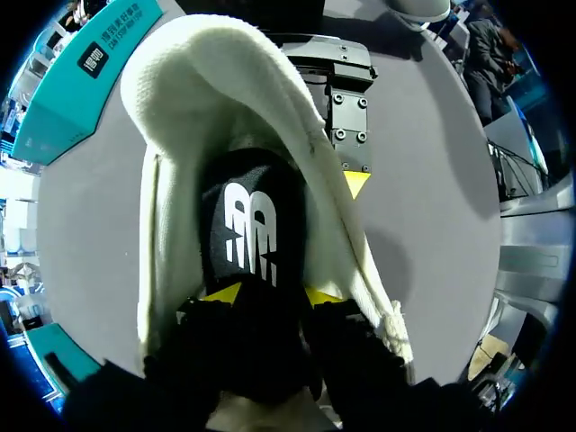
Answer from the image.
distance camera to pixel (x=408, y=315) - 135mm.
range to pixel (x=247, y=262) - 102mm.
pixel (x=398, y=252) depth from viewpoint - 140mm.
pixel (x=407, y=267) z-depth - 139mm.
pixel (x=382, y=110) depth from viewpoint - 149mm.
